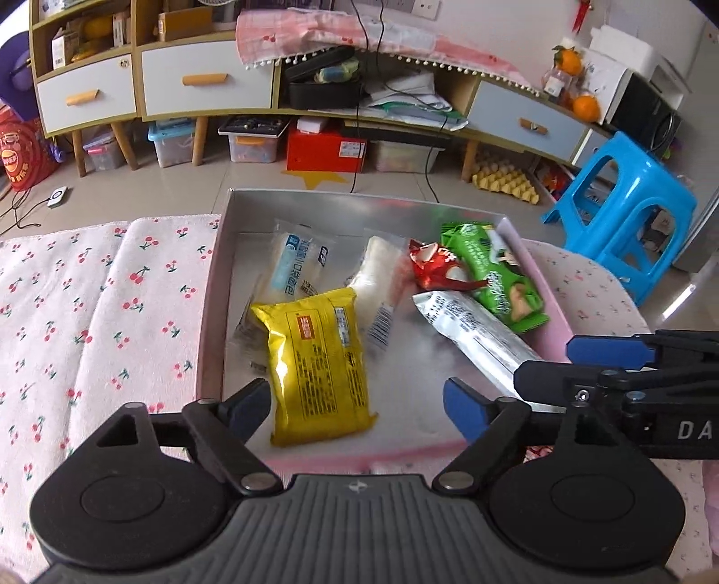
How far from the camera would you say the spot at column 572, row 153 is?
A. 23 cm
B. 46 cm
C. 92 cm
C. 92 cm
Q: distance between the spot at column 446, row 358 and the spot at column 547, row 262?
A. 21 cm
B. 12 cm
A. 21 cm
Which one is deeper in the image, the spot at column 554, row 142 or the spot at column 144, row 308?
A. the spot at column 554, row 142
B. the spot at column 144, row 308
A. the spot at column 554, row 142
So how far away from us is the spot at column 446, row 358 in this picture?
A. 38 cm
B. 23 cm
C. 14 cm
B. 23 cm
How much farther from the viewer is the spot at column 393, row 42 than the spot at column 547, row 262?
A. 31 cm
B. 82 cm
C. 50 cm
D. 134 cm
A. 31 cm
